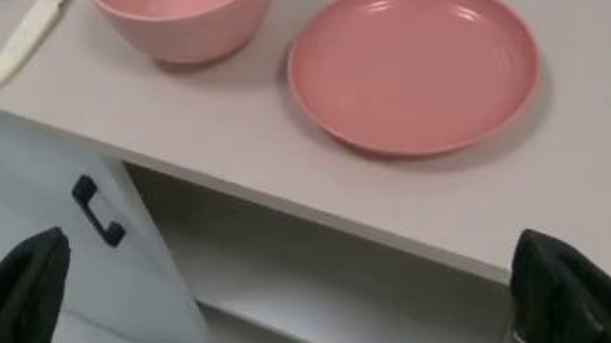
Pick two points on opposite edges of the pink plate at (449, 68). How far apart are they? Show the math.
Real size ≈ 16.9 cm
Edge pixels: (288, 68), (539, 68)
Size in pixels = 539 − 288 = 251 px
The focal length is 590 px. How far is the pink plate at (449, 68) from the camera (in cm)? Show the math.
Depth = focal length × real size / size in pixels = 590 × 16.9 / 251 = 39.7 cm
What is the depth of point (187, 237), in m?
0.82
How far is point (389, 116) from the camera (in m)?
0.41
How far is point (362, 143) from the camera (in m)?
0.39
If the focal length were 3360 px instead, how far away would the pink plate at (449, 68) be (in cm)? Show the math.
Depth = focal length × real size / size in pixels = 3360 × 16.9 / 251 = 226.2 cm
